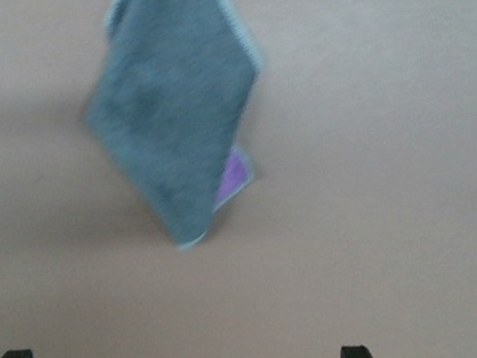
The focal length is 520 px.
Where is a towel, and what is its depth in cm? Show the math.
Location: (184, 62)
Endpoints: (92, 130), (256, 50)
Size in pixels = sqrt((256 - 92)^2 + (130 - 50)^2) = 182 px
Real size: about 15.0 cm
Depth = focal length * real size / size in pixels = 520 * 15.0 / 182 = 42.9 cm
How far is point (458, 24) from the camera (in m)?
0.425
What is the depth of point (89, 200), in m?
0.457
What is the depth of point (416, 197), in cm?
45.0
